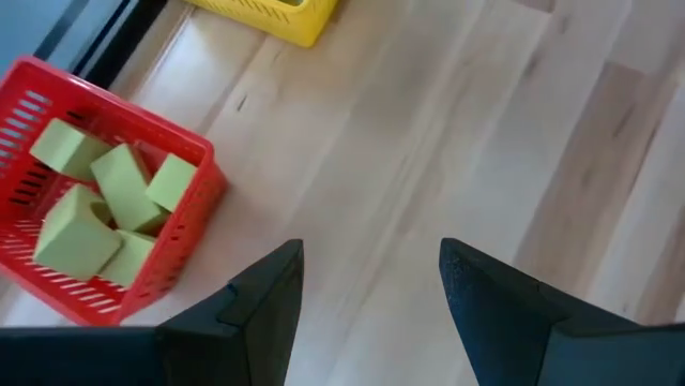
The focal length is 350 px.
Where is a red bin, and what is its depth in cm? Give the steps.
Pixel: (177, 220)
Endpoints: (36, 296), (129, 103)
Size in pixels = √((129 − 36)² + (296 − 103)²) = 214 px
Actual size ≈ 11.4 cm
Depth = focal length × actual size / size in pixels = 350 × 11.4 / 214 = 18.6 cm
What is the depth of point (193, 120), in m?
0.256
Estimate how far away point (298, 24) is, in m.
0.221
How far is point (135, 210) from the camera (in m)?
0.219
